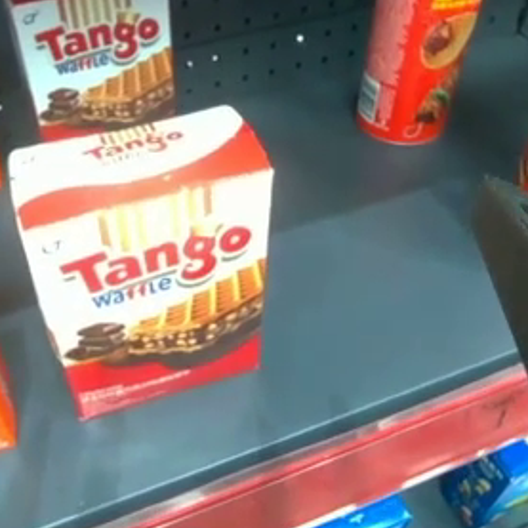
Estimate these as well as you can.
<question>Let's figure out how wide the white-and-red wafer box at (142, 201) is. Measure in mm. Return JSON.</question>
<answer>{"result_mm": 97}</answer>
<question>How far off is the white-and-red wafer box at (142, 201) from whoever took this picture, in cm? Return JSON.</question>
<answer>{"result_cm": 23.0}</answer>
